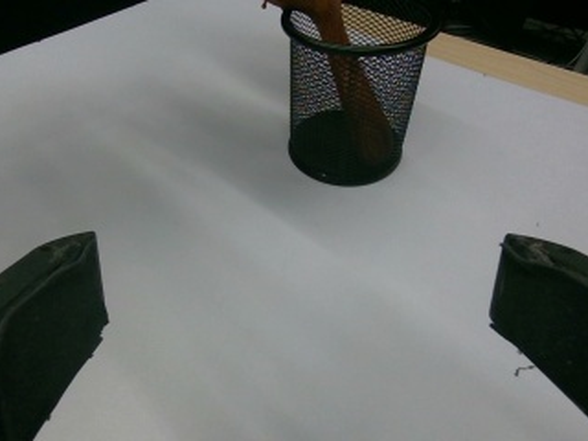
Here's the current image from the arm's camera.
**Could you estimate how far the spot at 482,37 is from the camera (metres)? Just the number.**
1.639

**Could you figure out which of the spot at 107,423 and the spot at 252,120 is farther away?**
spot at 252,120

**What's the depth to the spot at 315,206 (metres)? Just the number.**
0.264

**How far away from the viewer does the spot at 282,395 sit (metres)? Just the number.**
0.185

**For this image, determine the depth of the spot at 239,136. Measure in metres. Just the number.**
0.312

